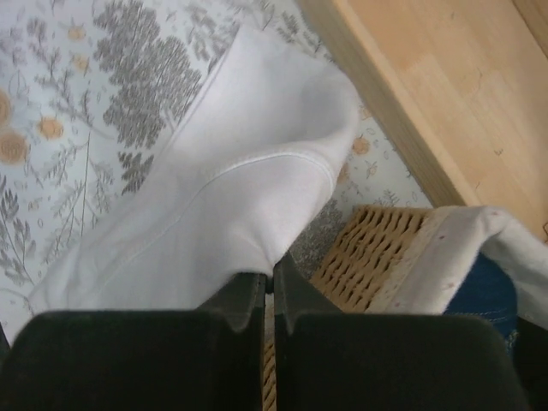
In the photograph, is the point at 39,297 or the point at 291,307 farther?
the point at 39,297

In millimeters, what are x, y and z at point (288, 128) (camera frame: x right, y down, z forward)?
(13, -75, 316)

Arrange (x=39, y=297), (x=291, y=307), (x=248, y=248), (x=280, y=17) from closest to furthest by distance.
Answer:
1. (x=291, y=307)
2. (x=248, y=248)
3. (x=39, y=297)
4. (x=280, y=17)

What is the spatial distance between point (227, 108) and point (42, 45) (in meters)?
0.180

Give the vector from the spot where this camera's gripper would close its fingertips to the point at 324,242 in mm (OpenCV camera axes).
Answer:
(54, 16, 204)

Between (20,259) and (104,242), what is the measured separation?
8.6 cm

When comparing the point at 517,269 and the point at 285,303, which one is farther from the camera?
the point at 517,269

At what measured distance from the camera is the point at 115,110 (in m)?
0.321

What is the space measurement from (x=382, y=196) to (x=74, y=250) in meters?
0.311

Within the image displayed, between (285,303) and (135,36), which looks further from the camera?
(135,36)

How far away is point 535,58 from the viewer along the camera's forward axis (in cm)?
39.0

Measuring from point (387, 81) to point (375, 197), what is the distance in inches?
4.64

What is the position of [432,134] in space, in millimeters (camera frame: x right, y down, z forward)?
(150, -71, 316)

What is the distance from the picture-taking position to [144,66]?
325 mm

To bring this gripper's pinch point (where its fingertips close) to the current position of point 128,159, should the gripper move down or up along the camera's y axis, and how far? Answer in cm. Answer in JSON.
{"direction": "up", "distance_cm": 6.7}

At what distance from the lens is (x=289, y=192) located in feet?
0.448

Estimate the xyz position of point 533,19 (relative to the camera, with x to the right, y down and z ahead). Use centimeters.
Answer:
(29.6, -21.6, 38.0)

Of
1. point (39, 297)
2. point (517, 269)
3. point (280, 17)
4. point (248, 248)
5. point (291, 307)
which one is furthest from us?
point (280, 17)

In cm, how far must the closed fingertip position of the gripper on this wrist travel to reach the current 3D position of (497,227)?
12.6

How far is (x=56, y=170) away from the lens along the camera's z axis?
12.30 inches

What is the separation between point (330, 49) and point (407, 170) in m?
0.153

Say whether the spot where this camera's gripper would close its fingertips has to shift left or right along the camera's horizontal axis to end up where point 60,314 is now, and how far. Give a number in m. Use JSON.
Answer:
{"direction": "left", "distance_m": 0.020}

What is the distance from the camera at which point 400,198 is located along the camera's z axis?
1.206 feet

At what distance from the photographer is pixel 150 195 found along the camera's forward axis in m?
0.314

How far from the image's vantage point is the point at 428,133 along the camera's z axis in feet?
1.035

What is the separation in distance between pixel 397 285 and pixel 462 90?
0.931 feet

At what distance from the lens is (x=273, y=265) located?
0.116m
